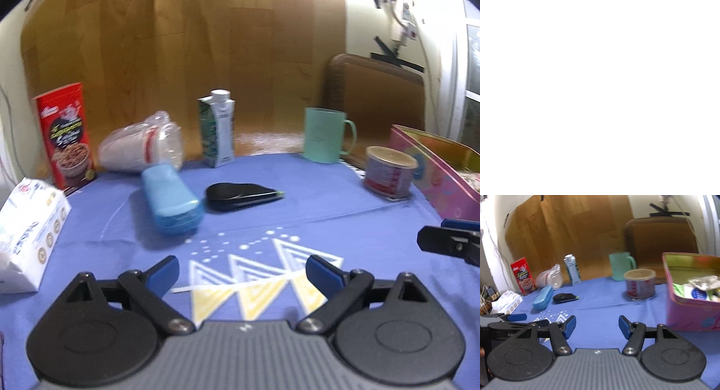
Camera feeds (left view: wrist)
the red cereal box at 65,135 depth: 26.2 centimetres
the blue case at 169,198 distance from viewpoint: 21.2 centimetres
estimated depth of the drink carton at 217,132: 34.4 centimetres
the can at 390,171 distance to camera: 26.1 centimetres
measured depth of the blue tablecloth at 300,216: 24.5 centimetres
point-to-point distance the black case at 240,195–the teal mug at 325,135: 22.2 centimetres
